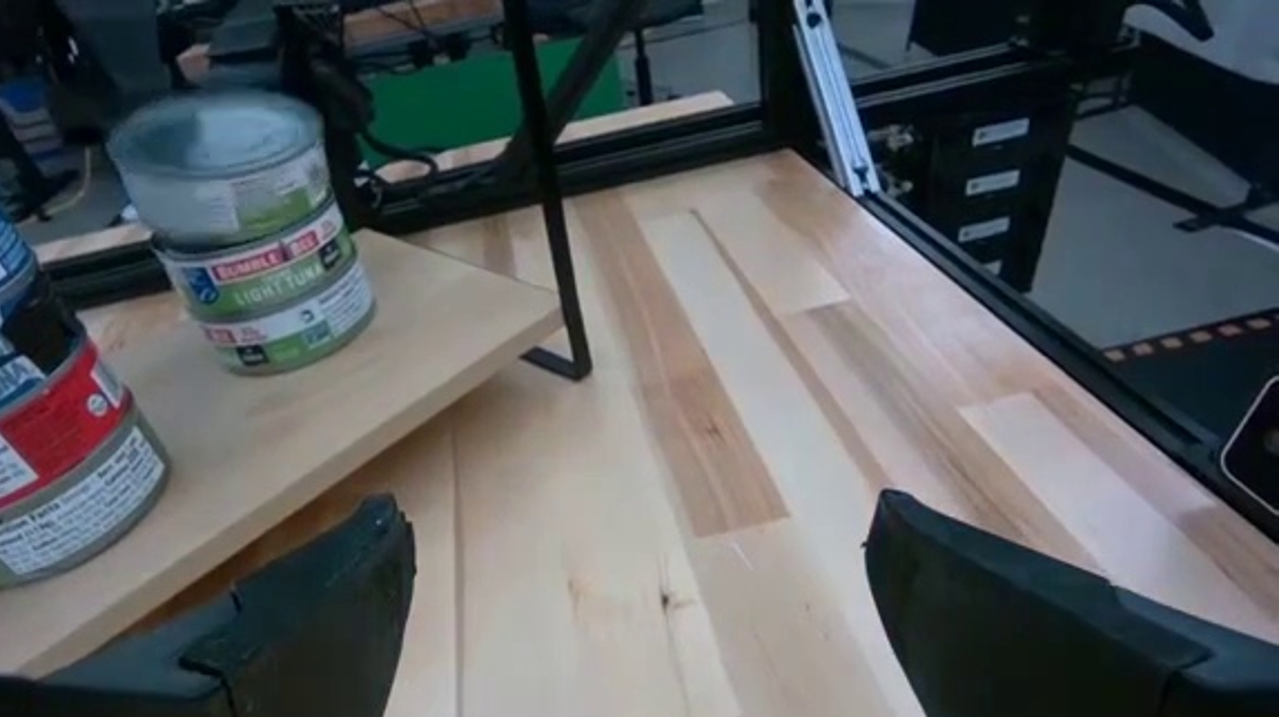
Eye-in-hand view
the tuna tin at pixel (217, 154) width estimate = 3 in.
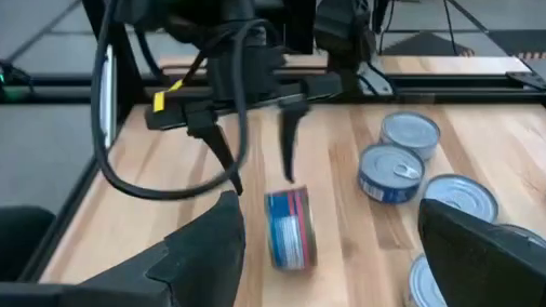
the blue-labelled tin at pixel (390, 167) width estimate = 3 in.
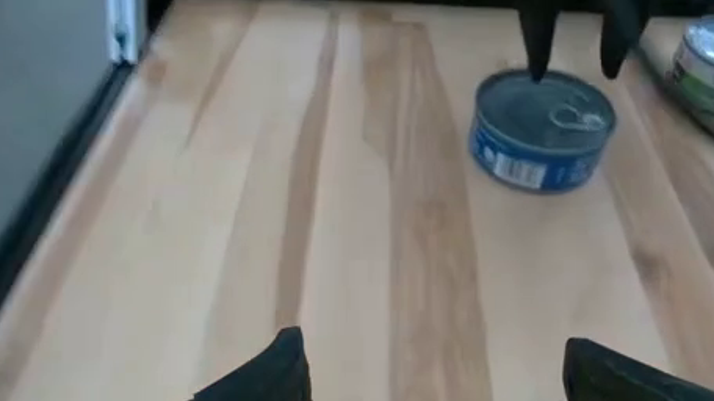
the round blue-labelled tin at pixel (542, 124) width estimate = 3 in.
